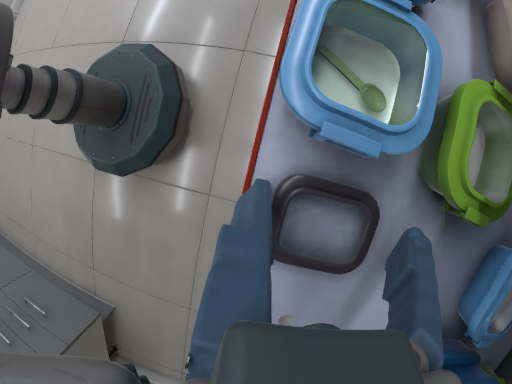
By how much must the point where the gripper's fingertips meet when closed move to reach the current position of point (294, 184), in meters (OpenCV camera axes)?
(0.019, -0.012, 0.007)

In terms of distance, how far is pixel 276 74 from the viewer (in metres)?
0.15

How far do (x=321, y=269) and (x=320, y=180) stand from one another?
6.6cm

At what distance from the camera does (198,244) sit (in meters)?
1.01

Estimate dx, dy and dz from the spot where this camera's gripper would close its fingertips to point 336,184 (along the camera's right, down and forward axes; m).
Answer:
(0.048, -0.013, 0.005)

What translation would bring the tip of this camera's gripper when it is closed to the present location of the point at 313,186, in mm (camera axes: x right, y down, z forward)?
(32, -11, 6)

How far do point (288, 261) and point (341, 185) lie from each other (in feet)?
0.21

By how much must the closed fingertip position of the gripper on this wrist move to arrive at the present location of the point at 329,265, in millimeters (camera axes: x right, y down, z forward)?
(46, 45, 11)

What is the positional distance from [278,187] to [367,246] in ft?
0.26

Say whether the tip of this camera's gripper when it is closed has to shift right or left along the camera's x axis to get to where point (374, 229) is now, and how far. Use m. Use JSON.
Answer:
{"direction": "right", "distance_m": 0.079}

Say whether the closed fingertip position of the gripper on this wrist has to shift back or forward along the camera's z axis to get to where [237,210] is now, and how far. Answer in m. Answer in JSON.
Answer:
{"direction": "back", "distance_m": 0.025}

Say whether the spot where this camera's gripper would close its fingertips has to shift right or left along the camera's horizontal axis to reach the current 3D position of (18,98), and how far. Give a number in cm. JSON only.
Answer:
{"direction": "left", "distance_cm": 53.0}

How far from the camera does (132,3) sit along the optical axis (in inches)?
32.49

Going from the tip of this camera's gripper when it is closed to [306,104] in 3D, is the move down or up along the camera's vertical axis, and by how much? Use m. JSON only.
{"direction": "up", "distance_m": 0.052}

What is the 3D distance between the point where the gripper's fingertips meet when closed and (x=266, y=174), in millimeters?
27

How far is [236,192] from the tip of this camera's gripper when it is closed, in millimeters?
807

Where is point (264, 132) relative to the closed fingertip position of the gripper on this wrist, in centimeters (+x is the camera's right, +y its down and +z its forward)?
(0.0, -4.9, 1.3)

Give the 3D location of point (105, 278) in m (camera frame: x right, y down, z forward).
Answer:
(-0.835, 0.480, 1.100)

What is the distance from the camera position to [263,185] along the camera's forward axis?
5.29 inches

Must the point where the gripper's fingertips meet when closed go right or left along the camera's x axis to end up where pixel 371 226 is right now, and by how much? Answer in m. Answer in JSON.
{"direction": "right", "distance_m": 0.076}
